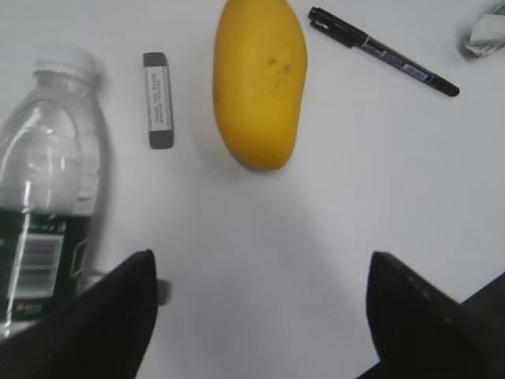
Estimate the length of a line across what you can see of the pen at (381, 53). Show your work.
Real size ≈ 13.8 cm
Endpoints: (309, 13), (457, 95)
Size in the image = √((457 − 309)² + (95 − 13)²) = 169 px
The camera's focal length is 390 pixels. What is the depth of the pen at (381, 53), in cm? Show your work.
Distance from the camera = focal length × real size / size in the image = 390 × 13.8 / 169 = 31.8 cm
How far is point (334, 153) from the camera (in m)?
0.297
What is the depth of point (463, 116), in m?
0.322
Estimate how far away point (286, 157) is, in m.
0.258
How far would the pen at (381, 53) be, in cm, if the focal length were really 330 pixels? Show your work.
Distance from the camera = focal length × real size / size in the image = 330 × 13.8 / 169 = 26.9 cm
